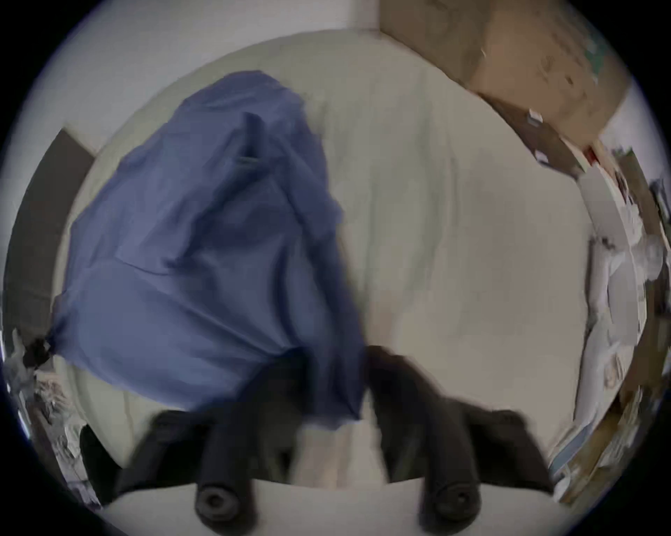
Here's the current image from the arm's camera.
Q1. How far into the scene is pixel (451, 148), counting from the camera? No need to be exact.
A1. 0.13m

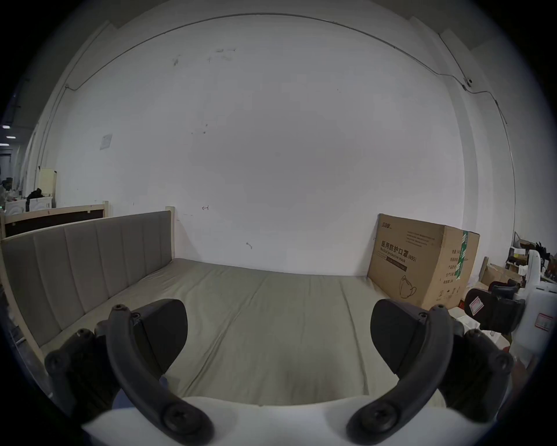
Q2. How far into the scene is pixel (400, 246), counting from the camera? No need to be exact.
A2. 0.82m

